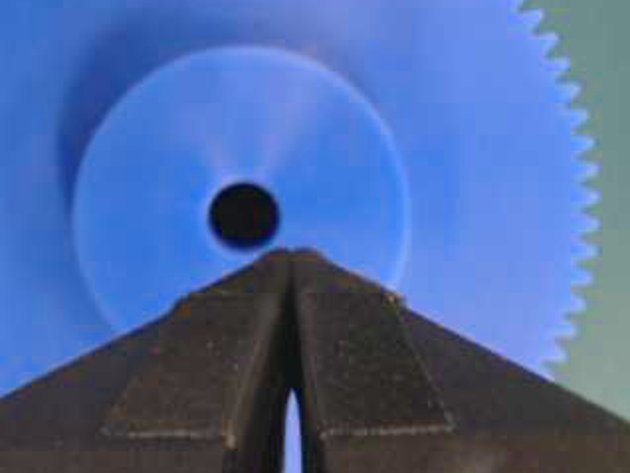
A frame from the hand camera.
What distance separates the spot at pixel x=343, y=105 from the camera?
Answer:
217 millimeters.
Camera distance of the spot at pixel x=319, y=198?
Answer:
215 millimeters.
What depth would a depth sensor at the camera report for the spot at pixel x=442, y=173?
Answer:
225 millimeters.
Compute the depth of the spot at pixel x=242, y=139 in camera coordinates.
Answer:
214 millimeters.
Tell me how far into the scene the spot at pixel x=482, y=177 sits, measured from the camera.
Answer:
225 millimeters.
